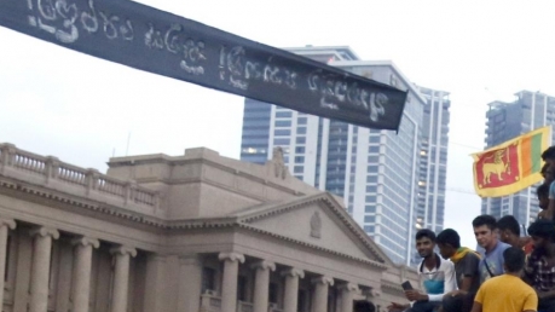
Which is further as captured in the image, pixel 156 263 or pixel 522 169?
pixel 156 263

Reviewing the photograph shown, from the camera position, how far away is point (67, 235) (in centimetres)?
6648

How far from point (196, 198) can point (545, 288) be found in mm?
63191

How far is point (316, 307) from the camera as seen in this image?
7977cm

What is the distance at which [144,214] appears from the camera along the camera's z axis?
231 feet

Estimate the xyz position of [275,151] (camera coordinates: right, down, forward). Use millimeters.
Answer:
(-144, -254, 79846)

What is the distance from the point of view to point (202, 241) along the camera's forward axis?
72.1 m

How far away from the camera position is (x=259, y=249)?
241 ft

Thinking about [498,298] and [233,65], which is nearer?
[498,298]

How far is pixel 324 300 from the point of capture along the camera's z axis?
261ft

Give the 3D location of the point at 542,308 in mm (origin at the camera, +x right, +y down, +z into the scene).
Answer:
(1876, 1083, 9355)

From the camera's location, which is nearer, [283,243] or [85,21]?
[85,21]

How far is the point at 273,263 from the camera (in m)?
74.9

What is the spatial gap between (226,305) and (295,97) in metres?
59.9

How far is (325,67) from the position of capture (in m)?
12.1

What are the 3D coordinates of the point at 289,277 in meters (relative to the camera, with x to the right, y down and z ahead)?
(0.70, 7.02, 76.65)

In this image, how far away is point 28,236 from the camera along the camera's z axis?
211 ft

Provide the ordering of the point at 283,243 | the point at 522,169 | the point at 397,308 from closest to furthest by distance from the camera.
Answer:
the point at 397,308, the point at 522,169, the point at 283,243

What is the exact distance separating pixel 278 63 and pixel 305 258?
2594 inches

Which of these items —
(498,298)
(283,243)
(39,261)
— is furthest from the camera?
(283,243)

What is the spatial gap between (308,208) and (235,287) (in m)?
8.42

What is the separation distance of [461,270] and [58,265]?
58.3 metres

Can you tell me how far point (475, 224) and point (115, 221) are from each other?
59.3 metres
